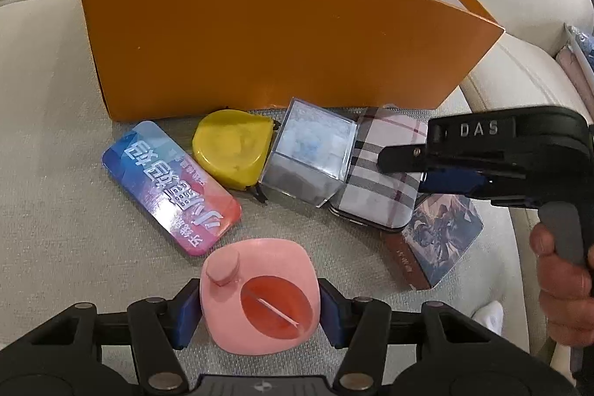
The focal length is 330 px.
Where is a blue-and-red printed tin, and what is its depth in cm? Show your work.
Pixel: (171, 190)
Edges: (146, 211), (195, 162)
Size in the image = sqrt((195 - 146)**2 + (211 - 162)**2) = 69 px
Real size ~ 4.0 cm
Depth = focal length * real size / size in the image = 330 * 4.0 / 69 = 19.1 cm
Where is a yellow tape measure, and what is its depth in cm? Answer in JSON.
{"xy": [232, 150], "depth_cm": 19.7}
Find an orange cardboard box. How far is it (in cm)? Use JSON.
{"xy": [283, 48], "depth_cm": 17.7}
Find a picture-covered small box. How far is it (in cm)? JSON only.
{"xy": [435, 240], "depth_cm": 19.3}
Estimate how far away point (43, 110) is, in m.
0.207
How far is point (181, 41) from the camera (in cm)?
15.5
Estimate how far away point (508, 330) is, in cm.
21.7
